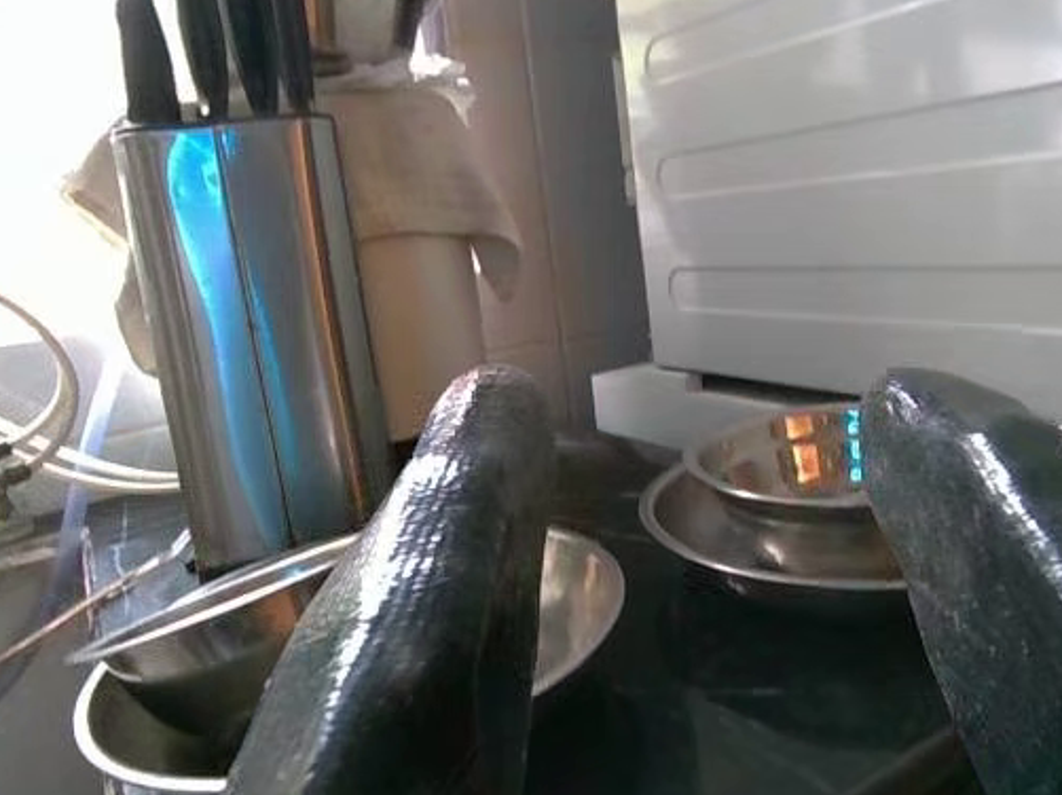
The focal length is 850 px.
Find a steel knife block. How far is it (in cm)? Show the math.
Position in the image: (237, 204)
Endpoints: (156, 353), (362, 315)
Size in pixels = √((362 − 156)² + (353 − 315)²) = 209 px
Actual size ≈ 10.5 cm
Distance from the camera = focal length × actual size / size in pixels = 850 × 10.5 / 209 = 42.7 cm
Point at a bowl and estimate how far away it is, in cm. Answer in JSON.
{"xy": [123, 738], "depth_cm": 27.0}
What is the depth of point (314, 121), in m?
0.44
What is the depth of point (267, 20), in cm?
46.3
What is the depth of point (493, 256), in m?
0.62
